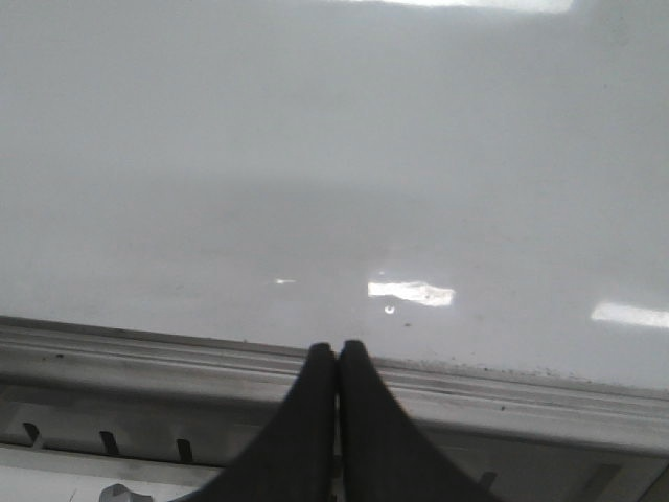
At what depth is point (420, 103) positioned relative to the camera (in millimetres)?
170

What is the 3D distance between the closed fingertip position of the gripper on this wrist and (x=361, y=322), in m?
0.051

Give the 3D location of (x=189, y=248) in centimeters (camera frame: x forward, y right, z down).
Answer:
(17.0, -4.9, 0.3)

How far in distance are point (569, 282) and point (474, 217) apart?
1.47 inches

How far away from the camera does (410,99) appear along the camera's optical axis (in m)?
0.170

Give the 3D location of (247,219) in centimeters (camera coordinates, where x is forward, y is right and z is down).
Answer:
(17.0, -3.0, -0.7)

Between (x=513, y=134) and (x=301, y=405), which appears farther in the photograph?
(x=513, y=134)

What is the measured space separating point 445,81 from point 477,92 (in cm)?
1.1

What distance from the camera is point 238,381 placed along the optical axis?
0.162 meters

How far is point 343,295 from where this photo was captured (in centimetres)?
16.8

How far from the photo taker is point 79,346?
6.44 inches

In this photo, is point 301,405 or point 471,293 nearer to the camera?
point 301,405

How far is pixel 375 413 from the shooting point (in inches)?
3.23

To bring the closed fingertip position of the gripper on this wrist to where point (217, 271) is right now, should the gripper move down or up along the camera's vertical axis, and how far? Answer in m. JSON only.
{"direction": "up", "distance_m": 0.021}

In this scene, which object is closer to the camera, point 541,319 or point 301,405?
point 301,405

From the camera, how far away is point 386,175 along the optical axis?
0.169 meters

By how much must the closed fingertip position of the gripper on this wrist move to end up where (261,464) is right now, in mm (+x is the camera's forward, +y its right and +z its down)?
(-48, -11, -2)

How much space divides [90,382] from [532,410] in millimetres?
138

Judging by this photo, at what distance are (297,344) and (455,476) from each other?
0.106 m

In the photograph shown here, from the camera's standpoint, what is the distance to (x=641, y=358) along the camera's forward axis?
16.6 centimetres

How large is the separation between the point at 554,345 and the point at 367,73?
10.8 cm

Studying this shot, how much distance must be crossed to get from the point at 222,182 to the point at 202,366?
0.060 metres

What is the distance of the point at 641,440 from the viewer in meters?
0.158

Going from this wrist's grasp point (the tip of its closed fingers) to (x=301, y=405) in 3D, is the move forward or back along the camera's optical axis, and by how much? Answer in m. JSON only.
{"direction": "back", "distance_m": 0.032}

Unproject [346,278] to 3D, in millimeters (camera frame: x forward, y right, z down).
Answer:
(168, 3, 13)
